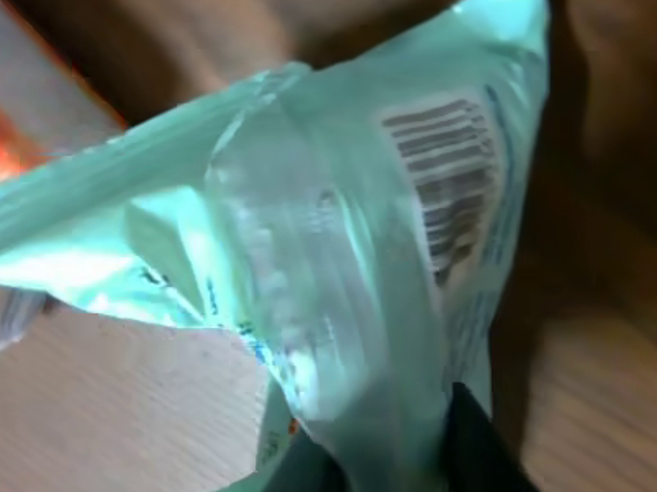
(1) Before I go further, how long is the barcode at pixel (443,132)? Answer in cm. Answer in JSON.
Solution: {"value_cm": 2.0}
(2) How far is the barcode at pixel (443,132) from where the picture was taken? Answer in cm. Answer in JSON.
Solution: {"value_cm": 7.0}
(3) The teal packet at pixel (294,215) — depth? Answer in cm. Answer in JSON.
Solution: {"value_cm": 6.4}
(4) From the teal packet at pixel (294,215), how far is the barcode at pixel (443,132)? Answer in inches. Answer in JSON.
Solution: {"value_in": 0.9}
